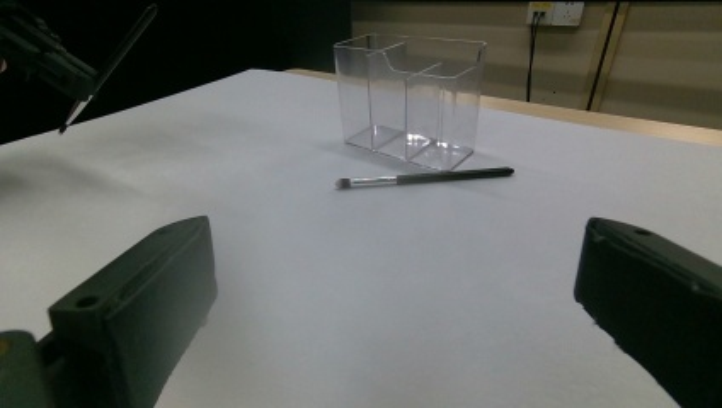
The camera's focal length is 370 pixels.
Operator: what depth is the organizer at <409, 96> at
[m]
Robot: Estimated at 0.313 metres.
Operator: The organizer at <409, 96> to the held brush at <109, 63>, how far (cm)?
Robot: I get 25.7 centimetres.
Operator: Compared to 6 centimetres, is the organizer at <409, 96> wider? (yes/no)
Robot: yes
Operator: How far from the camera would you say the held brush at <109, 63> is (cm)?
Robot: Estimated at 31.2 centimetres.
